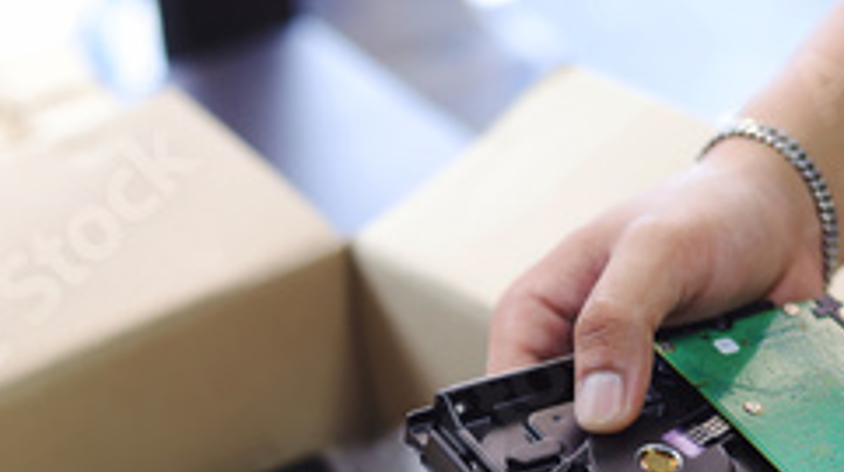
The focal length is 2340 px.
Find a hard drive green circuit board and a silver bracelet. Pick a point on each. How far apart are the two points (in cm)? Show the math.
Hard drive green circuit board: at (817, 396), depth ~ 77.8 cm
Silver bracelet: at (803, 173), depth ~ 87.3 cm
Offset across the image ~ 8.8 cm
Depth offset = 87.3 - 77.8 = 9.5 cm
Total distance = sqrt(offset across the image**2 + depth offset**2) = sqrt(8.8**2 + 9.5**2) = 12.9 cm
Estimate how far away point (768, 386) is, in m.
0.78
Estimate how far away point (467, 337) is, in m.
0.94
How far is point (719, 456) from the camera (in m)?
0.76
